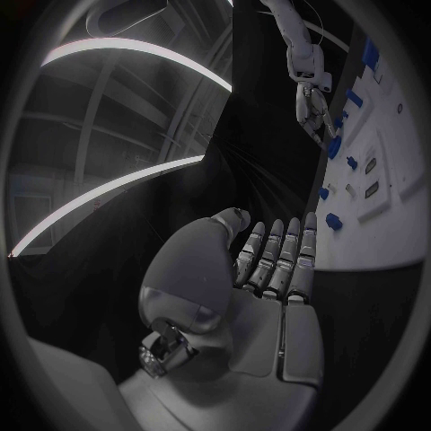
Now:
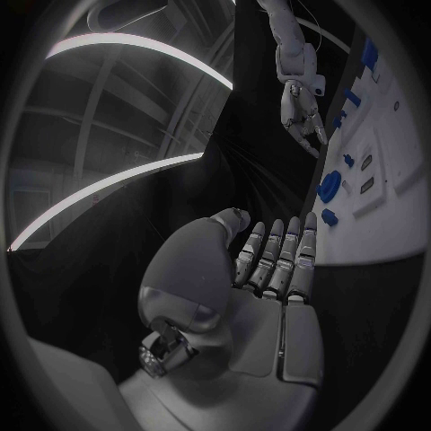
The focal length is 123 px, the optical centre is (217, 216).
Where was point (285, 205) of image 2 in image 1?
[286, 206]
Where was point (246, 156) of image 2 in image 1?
[246, 158]
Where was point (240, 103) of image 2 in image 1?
[239, 105]
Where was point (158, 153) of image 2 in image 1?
[158, 156]
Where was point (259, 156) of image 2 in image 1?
[260, 158]
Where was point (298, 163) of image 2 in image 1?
[299, 164]
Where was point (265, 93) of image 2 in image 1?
[264, 94]
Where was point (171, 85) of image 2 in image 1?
[171, 89]
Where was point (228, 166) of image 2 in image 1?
[229, 168]
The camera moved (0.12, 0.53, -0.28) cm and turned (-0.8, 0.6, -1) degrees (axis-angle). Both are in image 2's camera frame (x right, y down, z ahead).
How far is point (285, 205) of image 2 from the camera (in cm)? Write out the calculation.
Match in image 1: (286, 206)
Lens distortion: too large to triangulate
Estimated depth: about 120.3 cm
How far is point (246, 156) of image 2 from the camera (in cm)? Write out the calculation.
Match in image 1: (246, 158)
Lens distortion: too large to triangulate
Estimated depth: about 137.8 cm
